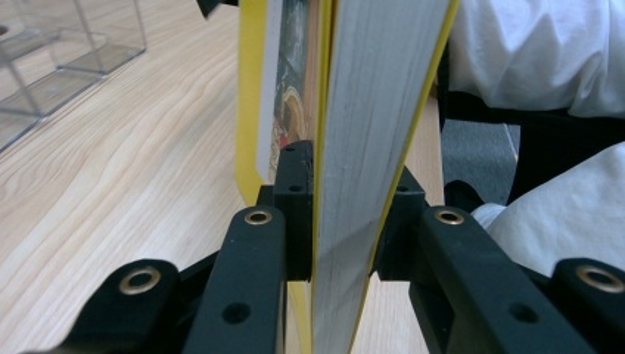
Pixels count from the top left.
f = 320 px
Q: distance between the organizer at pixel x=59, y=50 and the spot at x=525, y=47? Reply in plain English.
Straight-line distance, the organizer at pixel x=59, y=50 to the spot at x=525, y=47: 0.438 metres.
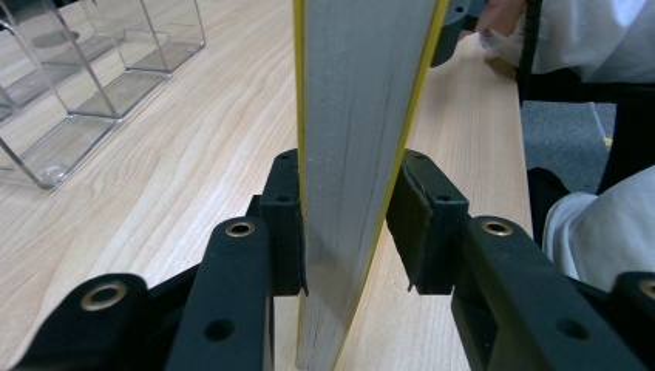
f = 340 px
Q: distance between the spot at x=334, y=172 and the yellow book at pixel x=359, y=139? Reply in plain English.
Straight-line distance, the spot at x=334, y=172 to the yellow book at pixel x=359, y=139: 0.009 metres.
